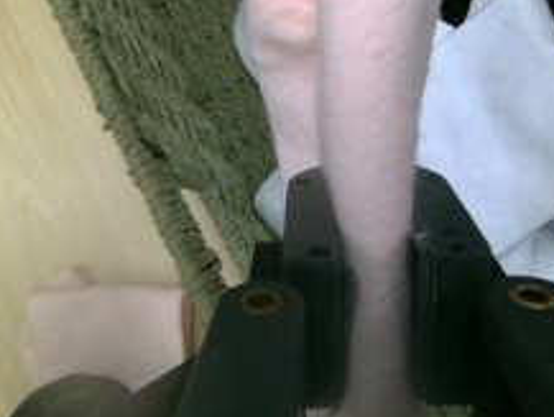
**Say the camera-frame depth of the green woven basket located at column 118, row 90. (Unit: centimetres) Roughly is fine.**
16 centimetres

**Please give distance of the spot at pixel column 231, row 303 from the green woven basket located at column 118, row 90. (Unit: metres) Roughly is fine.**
0.11 metres

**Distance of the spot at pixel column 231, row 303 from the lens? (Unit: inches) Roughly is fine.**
3 inches

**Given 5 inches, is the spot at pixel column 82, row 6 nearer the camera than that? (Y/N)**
N

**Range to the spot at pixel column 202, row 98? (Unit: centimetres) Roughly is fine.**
26 centimetres

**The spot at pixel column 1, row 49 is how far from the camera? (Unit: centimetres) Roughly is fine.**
31 centimetres

